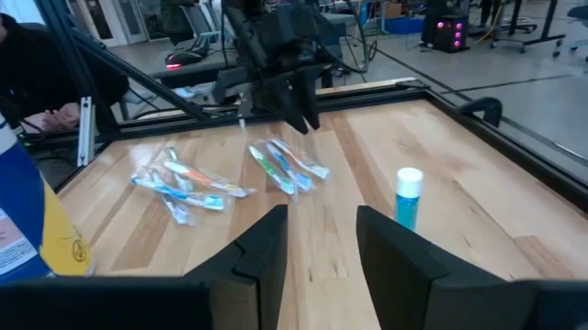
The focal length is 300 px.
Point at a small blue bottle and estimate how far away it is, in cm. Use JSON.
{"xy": [409, 175], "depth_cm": 27.1}
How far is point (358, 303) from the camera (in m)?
0.27
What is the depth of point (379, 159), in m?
0.47
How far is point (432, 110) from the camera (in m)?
0.62
